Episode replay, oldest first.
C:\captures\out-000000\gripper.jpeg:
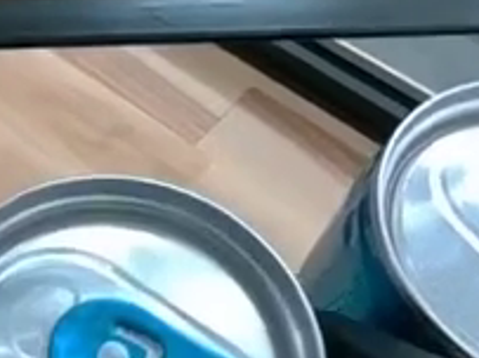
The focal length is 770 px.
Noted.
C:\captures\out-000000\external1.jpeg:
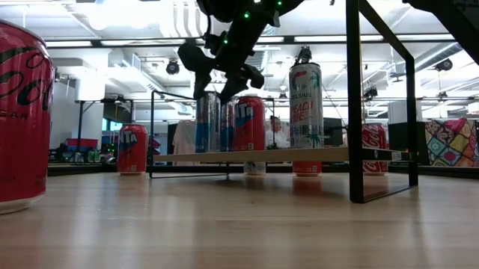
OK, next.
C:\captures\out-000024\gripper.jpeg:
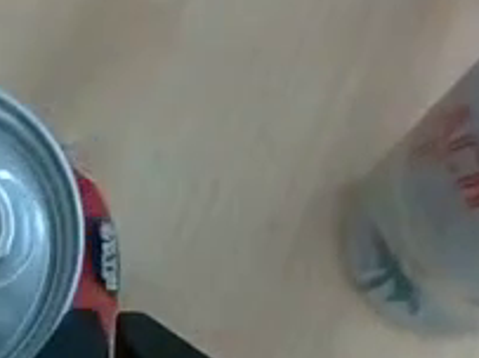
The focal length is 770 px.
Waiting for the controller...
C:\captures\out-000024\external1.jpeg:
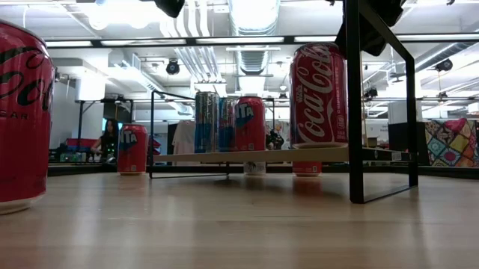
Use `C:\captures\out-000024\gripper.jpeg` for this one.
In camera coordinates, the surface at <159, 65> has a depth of 258 mm.
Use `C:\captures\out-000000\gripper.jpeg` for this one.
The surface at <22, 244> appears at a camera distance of 97 mm.
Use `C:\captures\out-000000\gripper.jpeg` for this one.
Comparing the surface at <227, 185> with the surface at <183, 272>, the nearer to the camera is the surface at <183, 272>.
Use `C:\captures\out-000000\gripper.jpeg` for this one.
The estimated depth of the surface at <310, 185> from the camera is 336 mm.
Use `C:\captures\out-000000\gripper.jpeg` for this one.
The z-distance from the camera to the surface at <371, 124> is 348 mm.
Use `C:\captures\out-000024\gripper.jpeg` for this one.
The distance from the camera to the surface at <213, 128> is 253 mm.
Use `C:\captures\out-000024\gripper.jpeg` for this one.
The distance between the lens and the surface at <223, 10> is 270 mm.
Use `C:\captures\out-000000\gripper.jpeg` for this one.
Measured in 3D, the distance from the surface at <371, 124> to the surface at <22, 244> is 266 mm.
